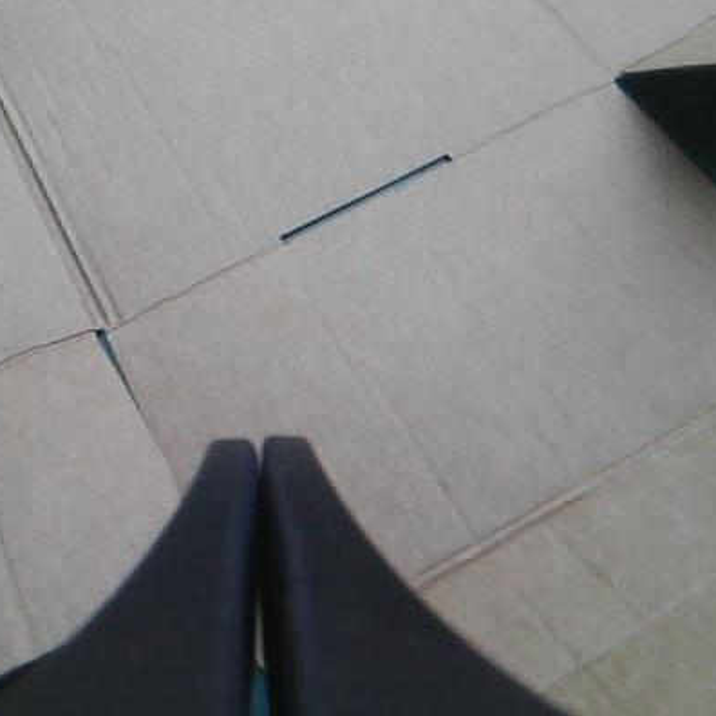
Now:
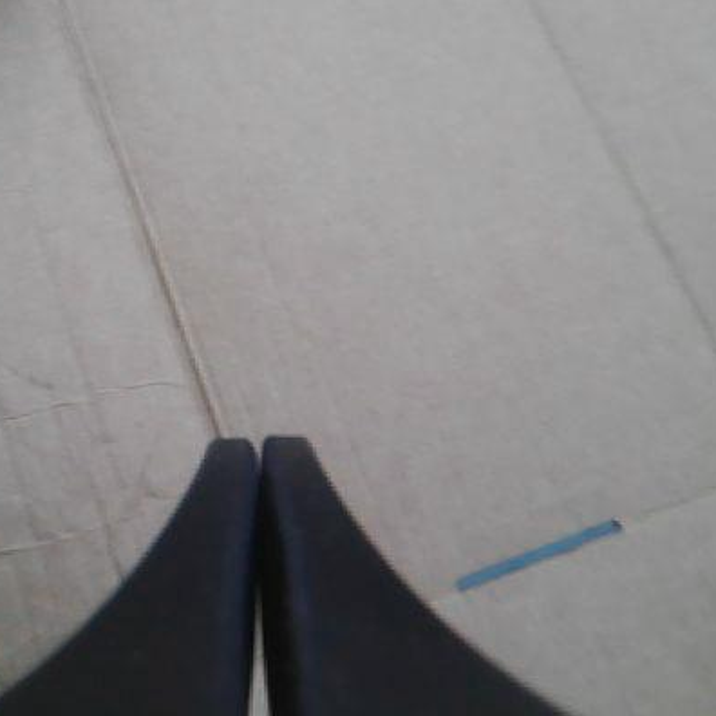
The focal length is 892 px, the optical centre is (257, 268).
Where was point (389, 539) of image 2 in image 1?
[202, 200]
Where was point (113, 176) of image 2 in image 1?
out of view
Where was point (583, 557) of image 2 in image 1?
[413, 187]
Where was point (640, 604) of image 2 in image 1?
[481, 220]
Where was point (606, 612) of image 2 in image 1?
[444, 232]
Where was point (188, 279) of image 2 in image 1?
out of view
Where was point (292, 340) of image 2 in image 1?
[92, 46]
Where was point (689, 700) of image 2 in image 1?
[549, 302]
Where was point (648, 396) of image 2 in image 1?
[467, 42]
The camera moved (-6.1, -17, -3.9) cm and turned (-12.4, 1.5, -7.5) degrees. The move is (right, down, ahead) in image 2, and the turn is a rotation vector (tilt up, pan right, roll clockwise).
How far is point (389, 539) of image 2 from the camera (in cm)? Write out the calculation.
Match in image 1: (202, 200)
Lens distortion: small
Without the rotation = (202, 200) rotated by (12.4, -1.5, 7.5) degrees = (198, -9)
Parallax in y = -9 − 539 = -548 px
Pixels from centre = -9 − 268 = -277 px
Depth = (focal length × move down − pixels from centre × move ahead) / parallax = (892 × (-17) − (-277) × (-3.9)) / (-548) = (-15164 − 1080.3) / (-548) = -16244.3 / (-548) = 29.6 cm
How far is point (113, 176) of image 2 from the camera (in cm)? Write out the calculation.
Match in image 1: out of view, so can't triangulate
Estimated depth ≈ 33.1 cm
